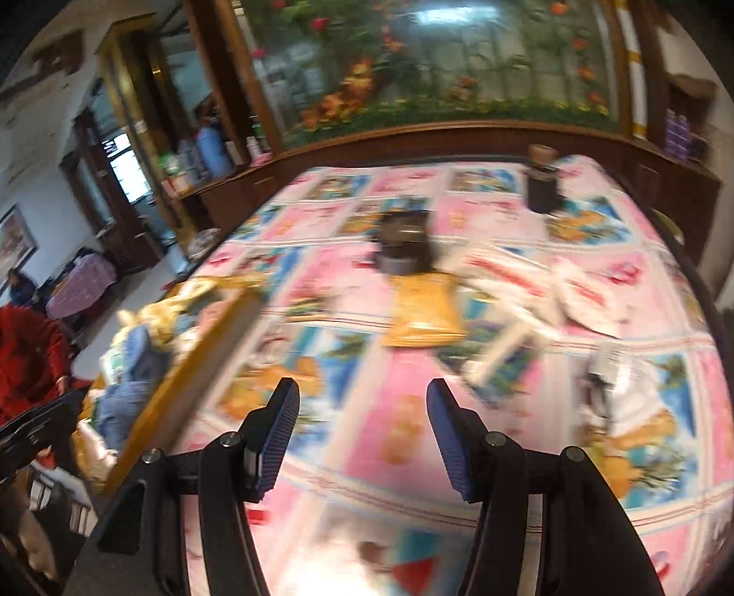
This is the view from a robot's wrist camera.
What distance is the tray seen at (200, 362) from the camera at, in millimeters? Number only. 238
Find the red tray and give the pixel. not in the image
